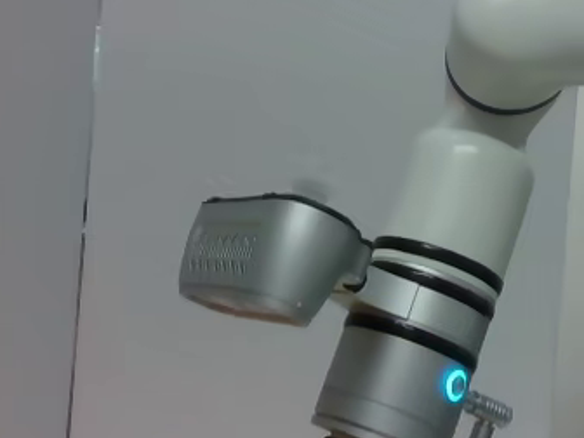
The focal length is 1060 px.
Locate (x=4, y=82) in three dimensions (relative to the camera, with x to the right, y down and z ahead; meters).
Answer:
(-0.206, -0.098, 0.754)

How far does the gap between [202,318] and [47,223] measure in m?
0.15

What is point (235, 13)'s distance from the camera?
85.8cm

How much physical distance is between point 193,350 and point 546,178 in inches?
12.51

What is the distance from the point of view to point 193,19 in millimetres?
865

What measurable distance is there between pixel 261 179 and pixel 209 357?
0.505 ft

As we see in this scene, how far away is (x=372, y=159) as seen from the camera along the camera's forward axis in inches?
33.24

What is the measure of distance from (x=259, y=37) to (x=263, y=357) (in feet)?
0.86

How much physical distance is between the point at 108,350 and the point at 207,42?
0.892 feet

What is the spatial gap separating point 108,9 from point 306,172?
216 millimetres

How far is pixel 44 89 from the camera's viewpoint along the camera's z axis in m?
0.81

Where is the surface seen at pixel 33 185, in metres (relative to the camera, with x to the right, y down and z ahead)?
(-0.198, -0.026, 0.811)

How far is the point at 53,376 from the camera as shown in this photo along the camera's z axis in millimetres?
873

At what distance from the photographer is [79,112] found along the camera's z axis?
0.87 m

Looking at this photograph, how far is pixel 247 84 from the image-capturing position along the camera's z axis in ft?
2.82

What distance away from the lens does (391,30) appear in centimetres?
83.4

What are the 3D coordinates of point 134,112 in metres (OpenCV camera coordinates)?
(-0.131, -0.089, 0.880)

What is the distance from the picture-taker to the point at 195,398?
0.89 metres
